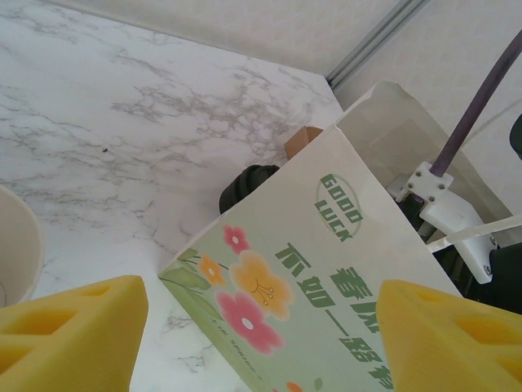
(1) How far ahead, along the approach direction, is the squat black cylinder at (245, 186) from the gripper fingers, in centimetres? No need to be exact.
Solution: That'd be 27 cm.
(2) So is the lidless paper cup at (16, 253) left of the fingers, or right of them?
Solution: I'd say left.
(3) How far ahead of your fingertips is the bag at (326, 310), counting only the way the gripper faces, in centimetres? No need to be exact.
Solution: 7 cm or so.
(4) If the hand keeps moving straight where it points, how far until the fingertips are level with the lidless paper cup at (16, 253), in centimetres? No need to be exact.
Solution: About 7 cm, forward only.
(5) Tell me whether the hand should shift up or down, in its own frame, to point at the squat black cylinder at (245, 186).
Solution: Move the gripper down.
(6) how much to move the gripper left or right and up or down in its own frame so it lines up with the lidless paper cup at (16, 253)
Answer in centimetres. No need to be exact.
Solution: Go 14 cm to the left and 5 cm down.
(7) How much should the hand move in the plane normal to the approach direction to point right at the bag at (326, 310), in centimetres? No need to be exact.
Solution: To center the bag at (326, 310) on the tool axis, the gripper moves 4 cm to the right and 9 cm down.
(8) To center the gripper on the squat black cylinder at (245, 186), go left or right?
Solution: Left, that's it.
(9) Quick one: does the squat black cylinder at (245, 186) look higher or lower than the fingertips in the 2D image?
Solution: The squat black cylinder at (245, 186) is higher in the 2D image.
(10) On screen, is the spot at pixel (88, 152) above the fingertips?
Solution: Yes.
